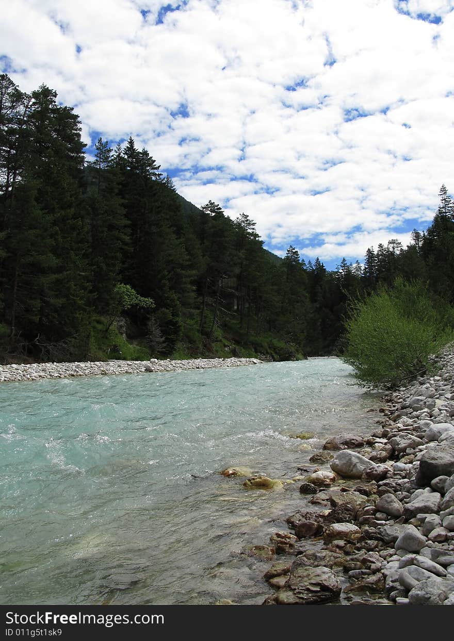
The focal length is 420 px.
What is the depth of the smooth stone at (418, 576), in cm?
288.1
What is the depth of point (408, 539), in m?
3.398
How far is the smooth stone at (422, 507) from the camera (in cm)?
405.1
